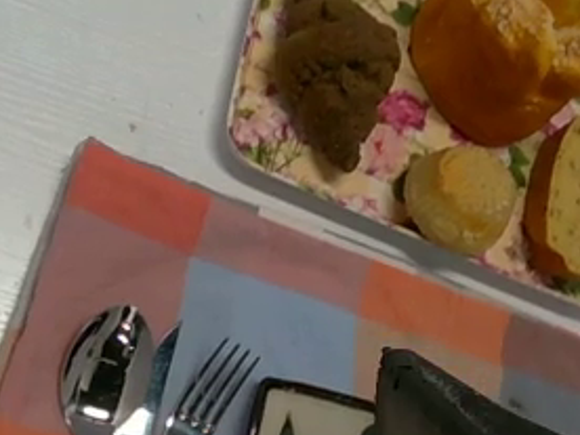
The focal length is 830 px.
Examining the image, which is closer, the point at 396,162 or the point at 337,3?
the point at 337,3

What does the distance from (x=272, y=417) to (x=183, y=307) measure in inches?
2.74

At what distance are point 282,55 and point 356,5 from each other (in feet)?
0.17

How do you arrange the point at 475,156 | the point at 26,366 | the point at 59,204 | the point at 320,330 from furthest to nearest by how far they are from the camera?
1. the point at 475,156
2. the point at 320,330
3. the point at 59,204
4. the point at 26,366

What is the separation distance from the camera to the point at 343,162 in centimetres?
47.5

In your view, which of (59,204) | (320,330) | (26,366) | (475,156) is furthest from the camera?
(475,156)

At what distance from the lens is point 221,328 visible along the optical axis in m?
0.42

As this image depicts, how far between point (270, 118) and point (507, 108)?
0.483 feet

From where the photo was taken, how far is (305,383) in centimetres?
43.3

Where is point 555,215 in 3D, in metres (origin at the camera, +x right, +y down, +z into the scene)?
(0.162, 0.000, 0.536)

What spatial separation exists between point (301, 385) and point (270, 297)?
0.169 ft

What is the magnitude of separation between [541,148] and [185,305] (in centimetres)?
28.4

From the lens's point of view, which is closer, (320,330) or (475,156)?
(320,330)

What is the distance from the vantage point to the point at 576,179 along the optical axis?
554 millimetres

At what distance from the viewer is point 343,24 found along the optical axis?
46.8 cm

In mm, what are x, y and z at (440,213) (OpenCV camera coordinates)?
(82, -2, 478)

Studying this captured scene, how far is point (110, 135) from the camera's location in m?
0.43

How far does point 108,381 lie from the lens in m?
0.37

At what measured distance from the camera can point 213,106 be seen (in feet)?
1.53

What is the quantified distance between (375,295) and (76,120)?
19.1cm

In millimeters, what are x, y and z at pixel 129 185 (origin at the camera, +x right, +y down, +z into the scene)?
(-80, -16, 407)

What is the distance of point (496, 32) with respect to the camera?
0.49m

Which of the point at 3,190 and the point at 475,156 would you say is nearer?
the point at 3,190
